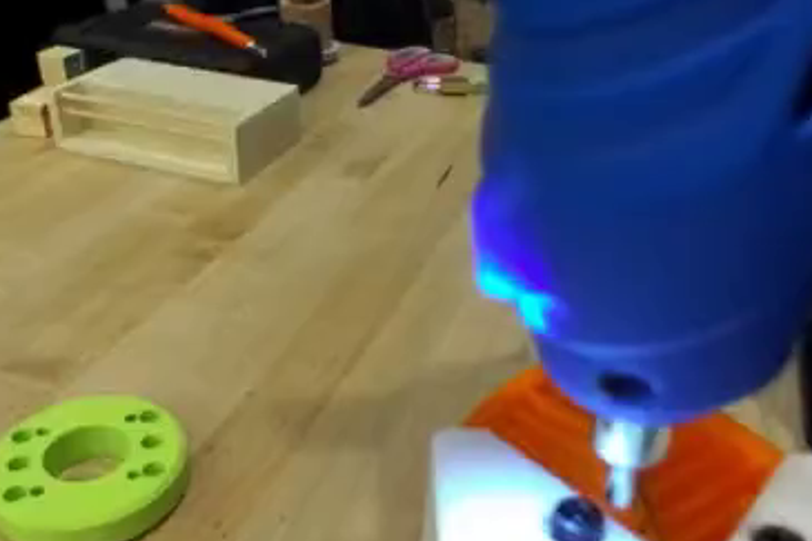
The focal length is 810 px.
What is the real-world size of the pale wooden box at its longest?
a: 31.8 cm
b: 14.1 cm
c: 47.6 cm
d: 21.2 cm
d
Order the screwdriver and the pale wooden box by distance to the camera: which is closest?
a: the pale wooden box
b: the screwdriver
b
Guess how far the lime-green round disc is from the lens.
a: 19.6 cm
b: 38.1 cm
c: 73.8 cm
b
